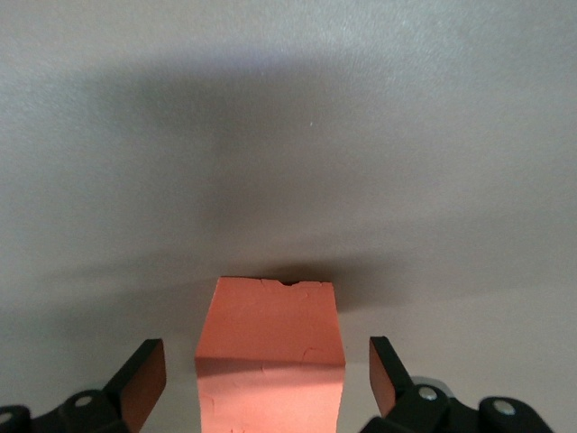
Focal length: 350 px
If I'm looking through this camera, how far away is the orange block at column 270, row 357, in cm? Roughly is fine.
14 cm
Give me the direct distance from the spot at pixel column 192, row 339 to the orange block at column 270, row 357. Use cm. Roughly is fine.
9 cm
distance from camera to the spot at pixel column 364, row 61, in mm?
147 mm
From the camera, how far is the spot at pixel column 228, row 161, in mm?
165 mm
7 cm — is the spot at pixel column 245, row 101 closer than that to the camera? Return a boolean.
false
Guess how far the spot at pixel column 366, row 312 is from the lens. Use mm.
199 mm
